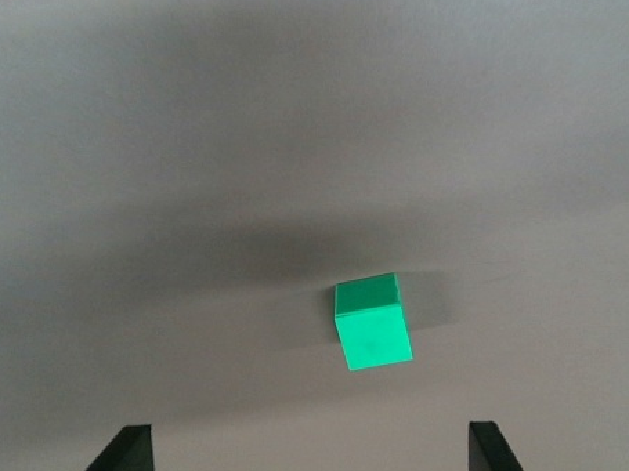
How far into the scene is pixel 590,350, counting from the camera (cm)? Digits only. 31.5
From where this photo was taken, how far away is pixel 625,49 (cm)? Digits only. 24.3
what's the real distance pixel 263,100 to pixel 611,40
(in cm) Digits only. 16.8
